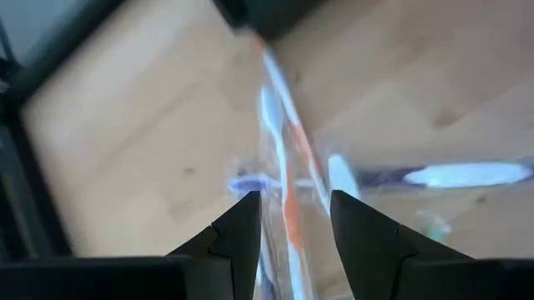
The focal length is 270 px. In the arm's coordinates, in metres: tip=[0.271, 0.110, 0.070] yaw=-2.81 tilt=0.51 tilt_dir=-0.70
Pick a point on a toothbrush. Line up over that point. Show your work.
Toothbrush: pixel (271, 112)
Going straight down, the gripper lands at: (316, 189)
Offset right in the picture ≈ -0.031 m
Offset up in the picture ≈ 0.055 m
Picture right, in the arm's axes = (cos(yaw), sin(yaw)) = (cos(-2.81), sin(-2.81)) = (-0.946, -0.326)
Picture up, in the arm's axes = (-sin(yaw), cos(yaw)) = (0.326, -0.946)
Move = offset right * picture right + offset up * picture up = -0.031 * (-0.946, -0.326) + 0.055 * (0.326, -0.946) = (0.047, -0.042) m
New position = tip + move = (0.271, 0.110) + (0.047, -0.042) = (0.318, 0.068) m
Distance to move = sqrt(0.047^2 + (-0.042)^2) = 0.063 m
Lined up to begin with (within 0.02 m)? 0.063 >= 0.02, so no
